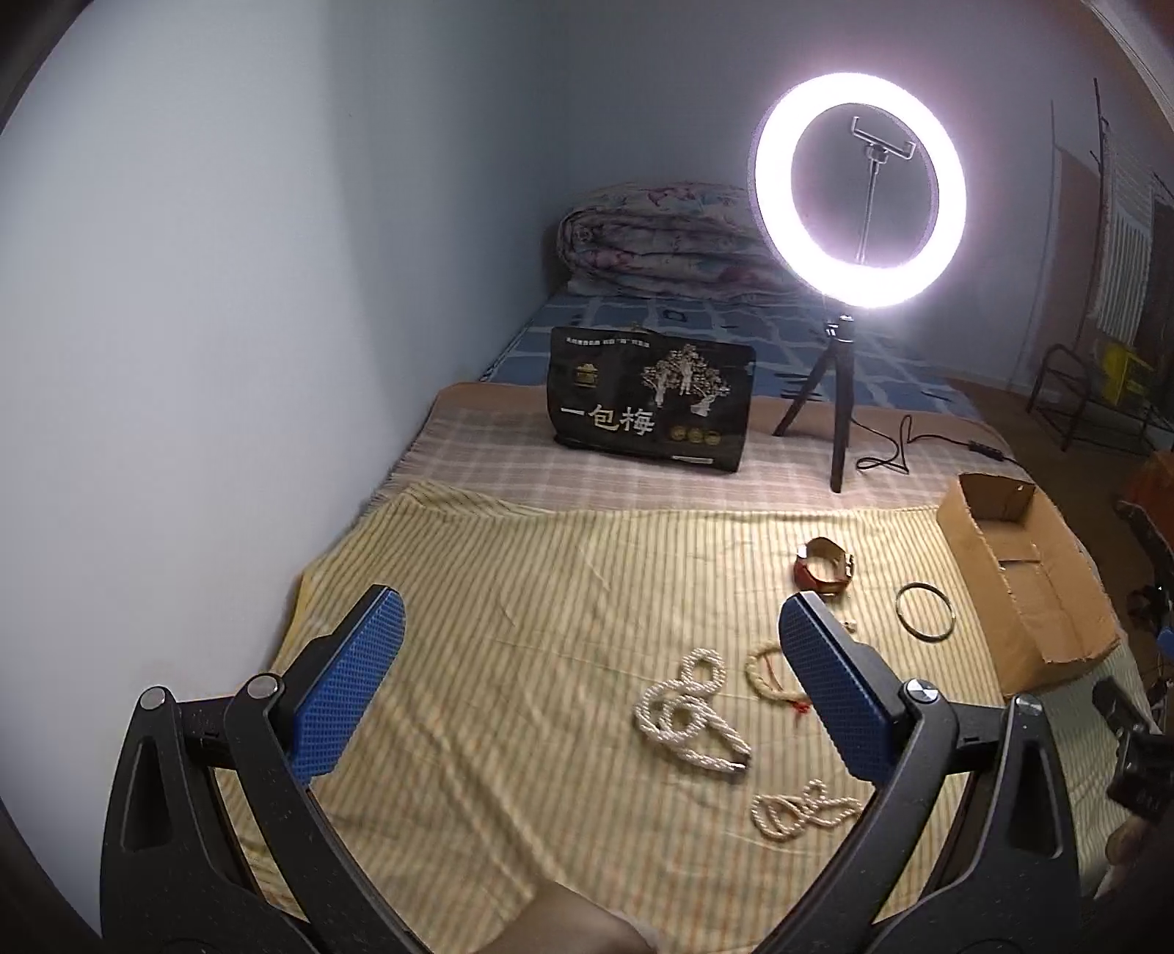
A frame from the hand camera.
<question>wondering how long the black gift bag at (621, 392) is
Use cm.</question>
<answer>23.5 centimetres.</answer>
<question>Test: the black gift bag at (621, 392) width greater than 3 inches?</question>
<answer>Yes.</answer>
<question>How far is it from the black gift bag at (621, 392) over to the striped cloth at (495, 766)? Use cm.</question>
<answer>40.2 centimetres.</answer>
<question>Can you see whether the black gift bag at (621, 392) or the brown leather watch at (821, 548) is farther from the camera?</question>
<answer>The black gift bag.</answer>
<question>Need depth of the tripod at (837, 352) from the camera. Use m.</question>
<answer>0.453 metres.</answer>
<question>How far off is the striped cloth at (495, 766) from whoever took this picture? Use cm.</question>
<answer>25.3 centimetres.</answer>
